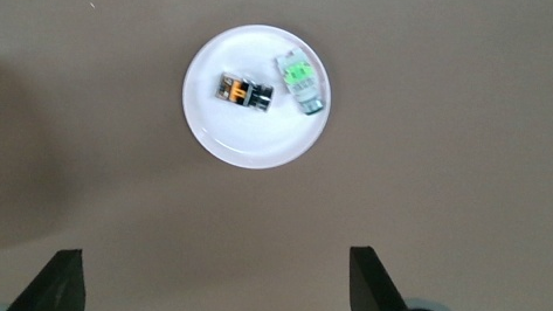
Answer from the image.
How far away from the viewer does the white plate sit (centimeters)?
59.3 cm.

Hey, how wide's the white plate (centimeters)?
18.6 cm.

